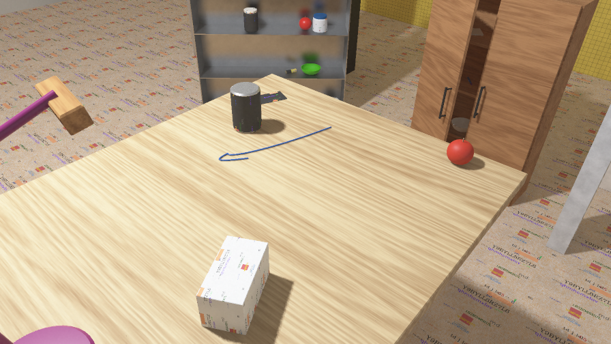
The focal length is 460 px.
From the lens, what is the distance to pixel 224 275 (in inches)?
27.35

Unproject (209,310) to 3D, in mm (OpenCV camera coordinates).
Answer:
(-141, 205, 678)

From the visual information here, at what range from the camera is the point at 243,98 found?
1102 millimetres

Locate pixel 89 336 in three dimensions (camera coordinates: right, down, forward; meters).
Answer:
(-0.316, 0.241, 0.672)

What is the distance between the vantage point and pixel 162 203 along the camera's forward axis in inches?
36.91

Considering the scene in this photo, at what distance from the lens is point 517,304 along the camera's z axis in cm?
181.9

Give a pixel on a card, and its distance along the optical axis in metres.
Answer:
(272, 97), 1.324 metres

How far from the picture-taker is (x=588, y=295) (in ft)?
6.105

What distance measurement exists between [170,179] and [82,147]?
1944 mm

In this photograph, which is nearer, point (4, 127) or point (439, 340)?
point (4, 127)

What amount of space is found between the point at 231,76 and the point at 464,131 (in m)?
1.405

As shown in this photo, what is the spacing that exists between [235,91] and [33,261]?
0.555 meters

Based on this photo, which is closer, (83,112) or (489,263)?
(83,112)

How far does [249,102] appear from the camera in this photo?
111.0cm

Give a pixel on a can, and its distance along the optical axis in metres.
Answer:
[246,107], 1.116 metres

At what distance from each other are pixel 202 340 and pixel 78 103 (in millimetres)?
401

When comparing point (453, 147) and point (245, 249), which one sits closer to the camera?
point (245, 249)

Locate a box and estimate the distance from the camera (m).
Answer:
(234, 285), 0.679 m

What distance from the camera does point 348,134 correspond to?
116.9 centimetres

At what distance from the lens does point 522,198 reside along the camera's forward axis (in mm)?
2352
